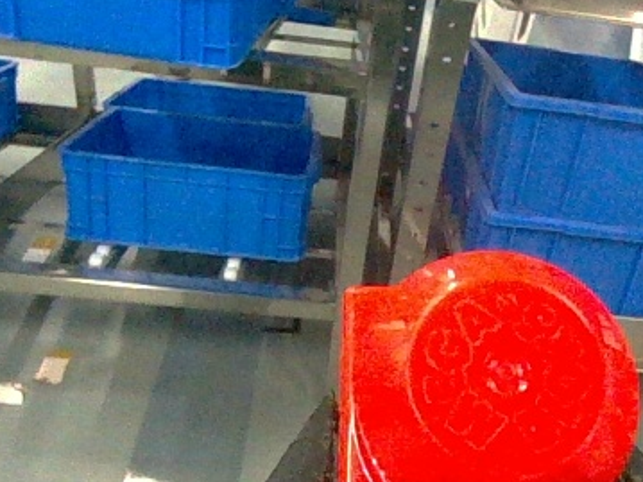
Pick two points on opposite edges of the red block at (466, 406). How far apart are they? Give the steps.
True size ≈ 3.3 cm
Edges: (337, 406), (640, 406)
Size in the image = 640 - 337 = 303 px
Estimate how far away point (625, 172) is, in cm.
100.8
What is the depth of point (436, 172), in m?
1.09
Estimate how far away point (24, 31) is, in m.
0.84
